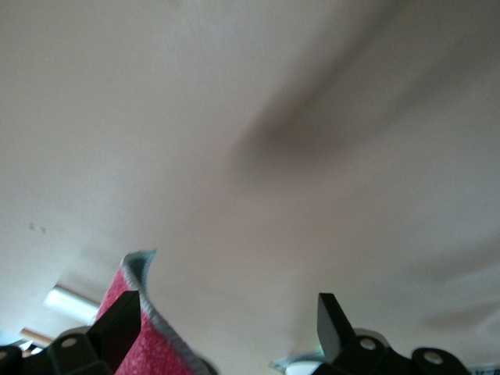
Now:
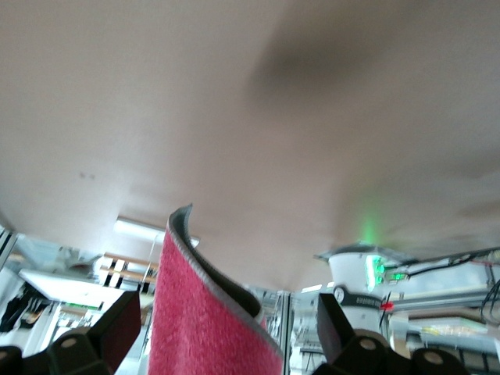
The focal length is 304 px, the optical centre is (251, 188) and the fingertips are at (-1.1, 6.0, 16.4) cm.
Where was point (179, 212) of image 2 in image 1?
[139, 256]
